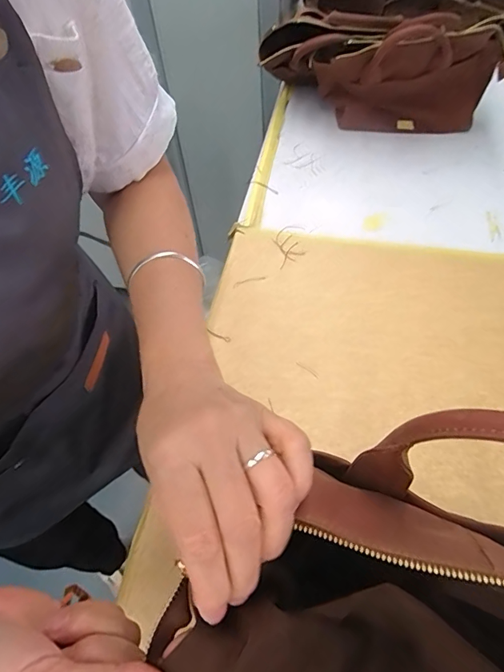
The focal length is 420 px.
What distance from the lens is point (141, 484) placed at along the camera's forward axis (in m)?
1.04

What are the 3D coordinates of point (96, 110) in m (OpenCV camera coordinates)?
(-0.106, -0.155, 0.282)

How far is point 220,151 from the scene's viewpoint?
1.01m

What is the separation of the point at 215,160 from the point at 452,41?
0.58 meters

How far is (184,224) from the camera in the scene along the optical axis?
36.2 cm

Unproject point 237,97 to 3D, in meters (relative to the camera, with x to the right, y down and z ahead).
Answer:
(-0.031, -0.522, 0.896)

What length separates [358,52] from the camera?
0.61 m

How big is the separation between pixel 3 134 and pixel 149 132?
13.0 cm

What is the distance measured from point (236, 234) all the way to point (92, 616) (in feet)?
1.56

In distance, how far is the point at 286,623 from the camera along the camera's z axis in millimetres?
229

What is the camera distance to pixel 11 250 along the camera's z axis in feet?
0.81

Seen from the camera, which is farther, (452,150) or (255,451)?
(452,150)

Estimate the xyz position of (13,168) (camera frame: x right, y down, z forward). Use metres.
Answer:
(-0.132, -0.093, 0.230)

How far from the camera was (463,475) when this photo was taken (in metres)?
0.41

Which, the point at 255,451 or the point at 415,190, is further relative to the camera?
the point at 415,190

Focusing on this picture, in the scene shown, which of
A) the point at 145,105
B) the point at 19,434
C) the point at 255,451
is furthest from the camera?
the point at 19,434

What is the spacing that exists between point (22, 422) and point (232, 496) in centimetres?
29.3

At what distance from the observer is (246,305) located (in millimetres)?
535

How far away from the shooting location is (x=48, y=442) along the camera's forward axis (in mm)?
447

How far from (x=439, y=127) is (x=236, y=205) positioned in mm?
510

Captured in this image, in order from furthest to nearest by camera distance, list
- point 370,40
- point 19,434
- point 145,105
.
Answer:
1. point 370,40
2. point 19,434
3. point 145,105

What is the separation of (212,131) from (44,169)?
2.735ft

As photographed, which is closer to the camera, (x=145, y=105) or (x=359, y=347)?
(x=145, y=105)
